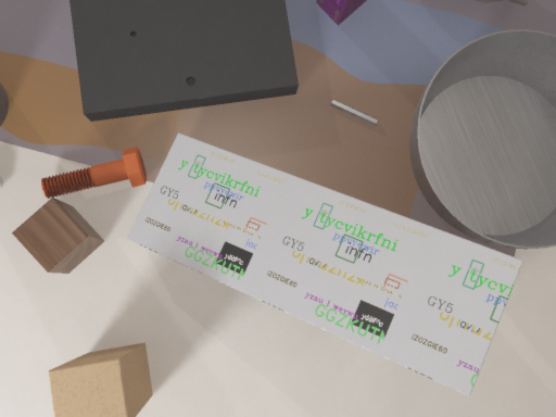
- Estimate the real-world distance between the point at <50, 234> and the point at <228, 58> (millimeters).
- 177 millimetres
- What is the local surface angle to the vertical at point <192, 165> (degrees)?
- 69°
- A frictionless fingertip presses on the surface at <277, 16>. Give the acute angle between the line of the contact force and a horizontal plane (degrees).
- 90°
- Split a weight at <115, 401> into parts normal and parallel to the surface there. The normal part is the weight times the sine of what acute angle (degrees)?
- 90°
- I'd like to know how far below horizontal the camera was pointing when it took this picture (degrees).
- 83°
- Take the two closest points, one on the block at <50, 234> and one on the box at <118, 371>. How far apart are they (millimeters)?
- 59 millimetres
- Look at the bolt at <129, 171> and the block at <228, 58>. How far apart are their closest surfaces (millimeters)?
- 27 millimetres
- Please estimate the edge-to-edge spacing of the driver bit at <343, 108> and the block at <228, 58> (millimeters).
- 27 millimetres
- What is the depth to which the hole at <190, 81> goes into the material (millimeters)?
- 5 millimetres
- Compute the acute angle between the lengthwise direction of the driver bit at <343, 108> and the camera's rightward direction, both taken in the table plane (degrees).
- 24°
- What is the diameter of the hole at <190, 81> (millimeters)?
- 7 millimetres
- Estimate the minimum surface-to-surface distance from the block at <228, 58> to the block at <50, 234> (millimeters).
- 65 millimetres
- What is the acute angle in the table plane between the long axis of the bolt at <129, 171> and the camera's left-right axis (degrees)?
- 14°
